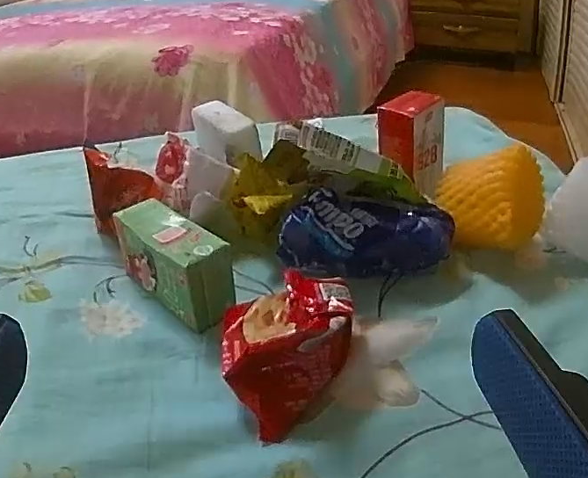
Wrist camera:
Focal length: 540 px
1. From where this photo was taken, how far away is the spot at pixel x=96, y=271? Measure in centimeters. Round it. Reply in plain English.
About 30 cm from the camera.
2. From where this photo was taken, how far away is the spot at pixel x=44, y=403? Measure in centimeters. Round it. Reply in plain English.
About 22 cm from the camera.
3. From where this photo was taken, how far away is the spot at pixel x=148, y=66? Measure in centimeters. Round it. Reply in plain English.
About 76 cm from the camera.
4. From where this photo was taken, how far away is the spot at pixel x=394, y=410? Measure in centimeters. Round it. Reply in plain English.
About 22 cm from the camera.
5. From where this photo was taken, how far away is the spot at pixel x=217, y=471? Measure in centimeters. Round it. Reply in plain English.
About 19 cm from the camera.
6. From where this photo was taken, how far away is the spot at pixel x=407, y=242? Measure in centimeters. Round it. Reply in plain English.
About 28 cm from the camera.
